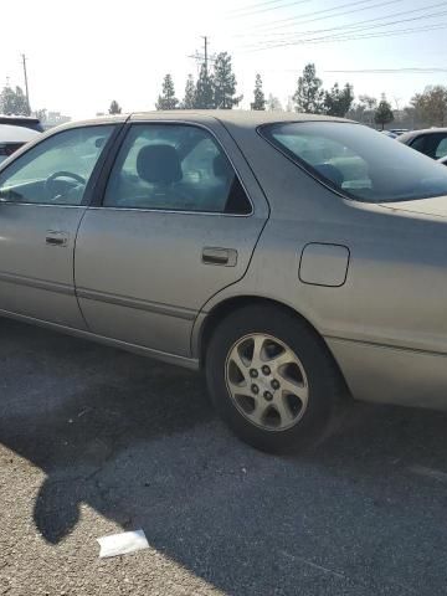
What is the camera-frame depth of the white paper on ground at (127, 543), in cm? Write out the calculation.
Edge pixels: (99, 548), (147, 538)
Physical size parallel to the image plane ≈ 19.3 cm
Size in the image = √((147 - 99)² + (548 - 538)²) = 49 px
Focal length ≈ 620 px
Distance from the camera = focal length × physical size / size in the image = 620 × 19.3 / 49 = 244.2 cm
